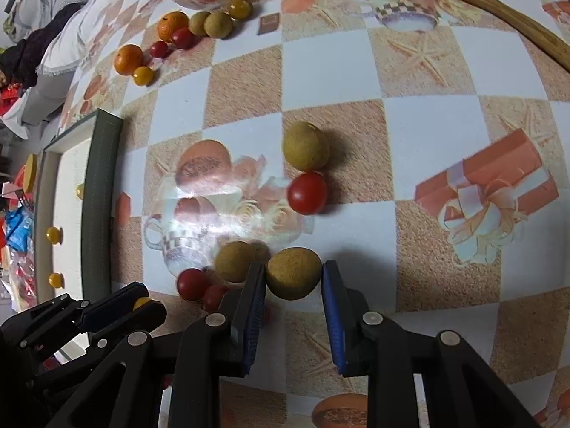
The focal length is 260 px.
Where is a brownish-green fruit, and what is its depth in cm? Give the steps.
Location: (294, 270)
Endpoints: (267, 273), (320, 273)
Size in pixels = 320 - 267 = 53 px
True size ≈ 2.4 cm
Distance from the camera = focal length * true size / size in pixels = 260 * 2.4 / 53 = 11.8 cm
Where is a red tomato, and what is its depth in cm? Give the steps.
Location: (306, 192)
Endpoints: (307, 172), (307, 215)
Size in pixels = 215 - 172 = 43 px
True size ≈ 2.2 cm
Distance from the camera = focal length * true size / size in pixels = 260 * 2.2 / 43 = 13.3 cm
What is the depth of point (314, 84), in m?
0.162
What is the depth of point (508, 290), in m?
0.107
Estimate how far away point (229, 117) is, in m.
0.180
